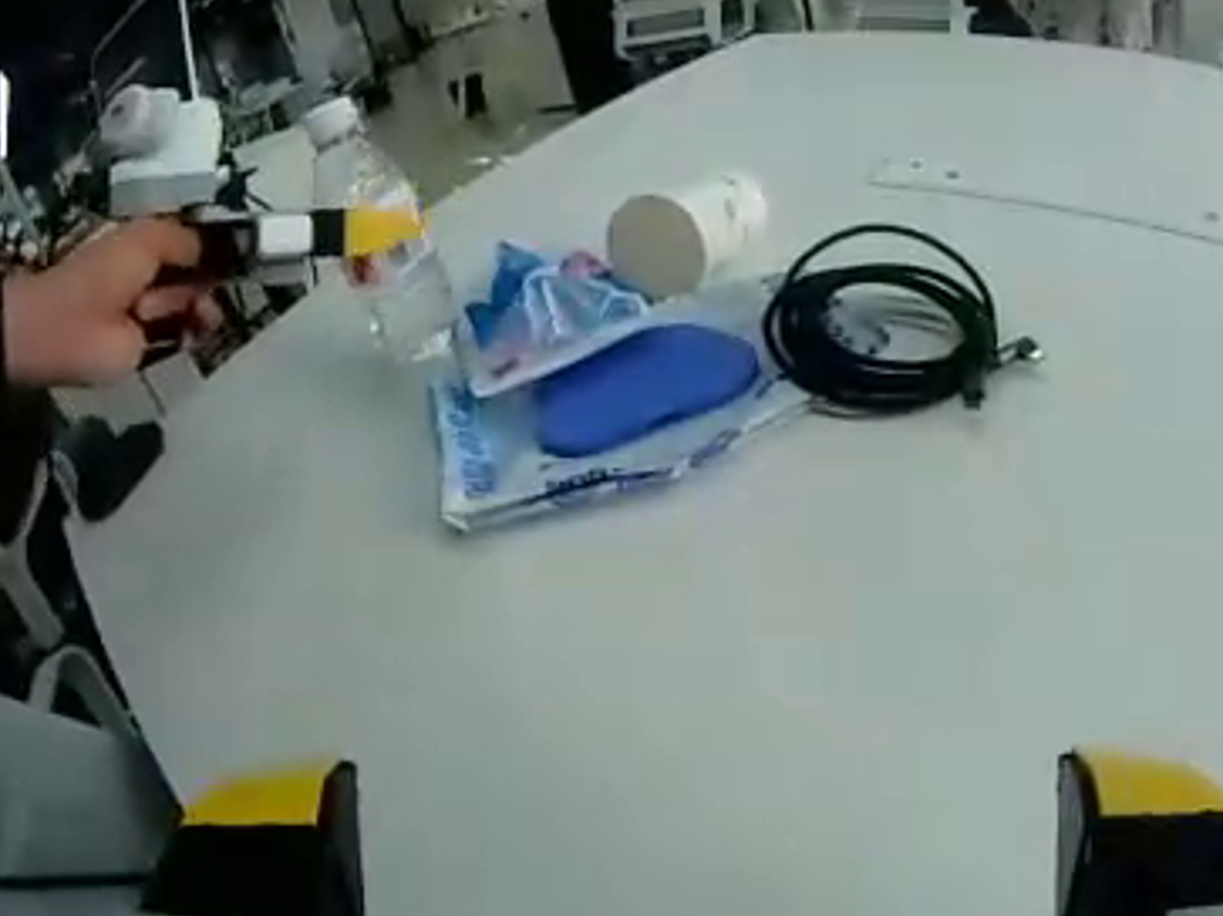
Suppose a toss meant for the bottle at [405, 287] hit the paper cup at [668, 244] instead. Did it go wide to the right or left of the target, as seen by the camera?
right

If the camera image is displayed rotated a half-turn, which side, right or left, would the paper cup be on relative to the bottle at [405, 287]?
left

